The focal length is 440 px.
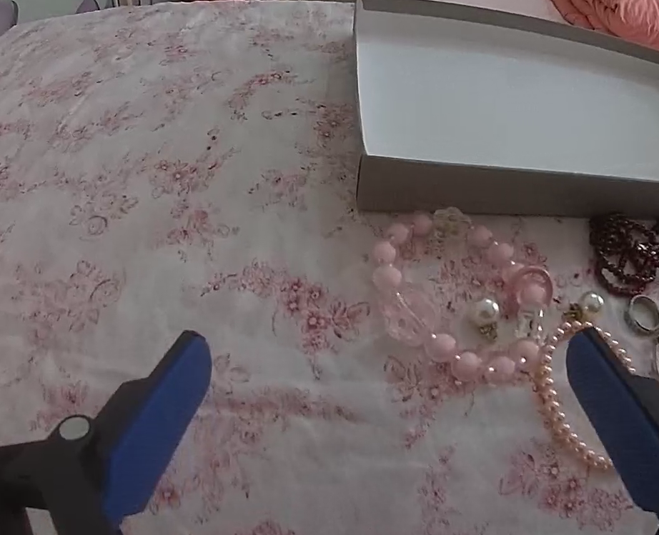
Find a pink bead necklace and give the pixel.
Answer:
(450, 292)

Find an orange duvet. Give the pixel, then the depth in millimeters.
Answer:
(657, 21), 808 millimeters

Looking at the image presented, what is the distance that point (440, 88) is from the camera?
0.906ft

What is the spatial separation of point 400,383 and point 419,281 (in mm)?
49

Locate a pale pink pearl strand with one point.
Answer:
(572, 413)

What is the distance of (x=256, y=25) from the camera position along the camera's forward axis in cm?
33.2

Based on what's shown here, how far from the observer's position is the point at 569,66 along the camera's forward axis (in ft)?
1.027

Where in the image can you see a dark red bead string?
(636, 249)

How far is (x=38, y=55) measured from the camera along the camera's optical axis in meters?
0.315

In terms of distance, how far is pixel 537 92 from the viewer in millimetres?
282

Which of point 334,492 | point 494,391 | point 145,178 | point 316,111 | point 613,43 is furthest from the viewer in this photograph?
point 613,43

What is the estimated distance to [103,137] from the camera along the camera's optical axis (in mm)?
242

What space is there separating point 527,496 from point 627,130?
0.275 m

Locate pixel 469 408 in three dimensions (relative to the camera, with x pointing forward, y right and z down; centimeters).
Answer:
(15.7, 5.2, 5.5)

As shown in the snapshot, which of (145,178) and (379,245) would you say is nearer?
(379,245)

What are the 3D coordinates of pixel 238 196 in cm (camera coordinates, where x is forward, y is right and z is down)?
(21.6, -4.6, -3.5)

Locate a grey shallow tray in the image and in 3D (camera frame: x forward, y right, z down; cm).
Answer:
[536, 192], at (19.5, 10.1, -3.5)

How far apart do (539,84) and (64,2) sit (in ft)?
4.098

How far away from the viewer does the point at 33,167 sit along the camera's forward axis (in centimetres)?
22.6

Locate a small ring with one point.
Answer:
(645, 317)

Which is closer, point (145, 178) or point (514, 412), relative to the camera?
point (514, 412)

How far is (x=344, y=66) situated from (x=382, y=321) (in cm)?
20.2

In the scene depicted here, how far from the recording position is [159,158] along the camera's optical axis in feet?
0.761
